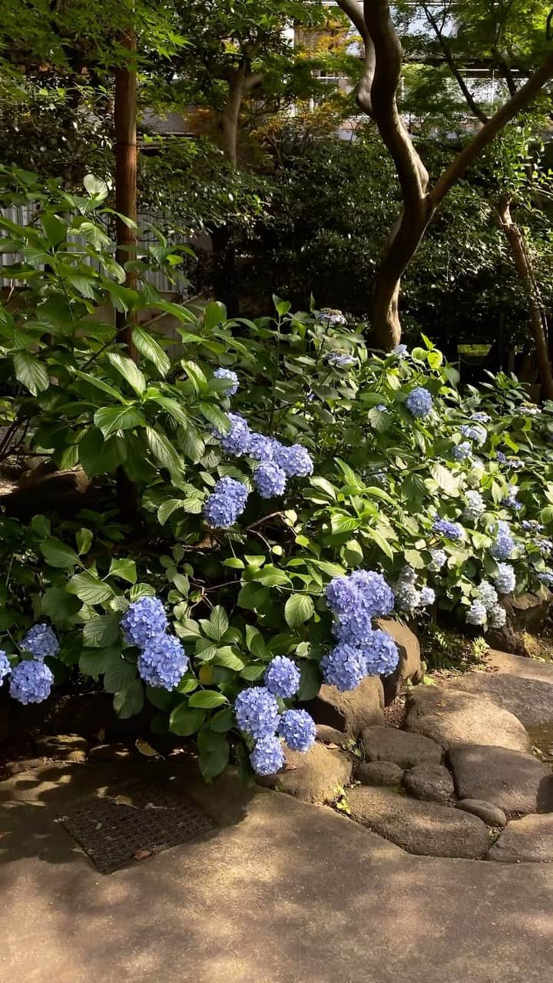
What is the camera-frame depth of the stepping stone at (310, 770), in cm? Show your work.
Edges: (259, 779), (350, 779)
Physical span across the view: about 31.5 cm
Apparent span = 350 - 259 = 91 px
Focal length: about 800 px
Depth = focal length * physical span / apparent span = 800 * 31.5 / 91 = 276.9 cm
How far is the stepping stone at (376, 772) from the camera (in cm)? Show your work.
Edges: (354, 774), (403, 774)
Physical span across the view: about 17.7 cm
Apparent span = 403 - 354 = 49 px
Depth = focal length * physical span / apparent span = 800 * 17.7 / 49 = 289.0 cm
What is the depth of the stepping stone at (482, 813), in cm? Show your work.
Edges: (459, 800), (504, 827)
Physical span across the view: about 17.4 cm
Apparent span = sqrt((504 - 459)^2 + (827 - 800)^2) = 52 px
Depth = focal length * physical span / apparent span = 800 * 17.4 / 52 = 267.7 cm
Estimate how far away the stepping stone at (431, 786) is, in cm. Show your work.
Edges: (402, 783), (453, 783)
Physical span across the view: about 17.7 cm
Apparent span = 453 - 402 = 51 px
Depth = focal length * physical span / apparent span = 800 * 17.7 / 51 = 277.6 cm
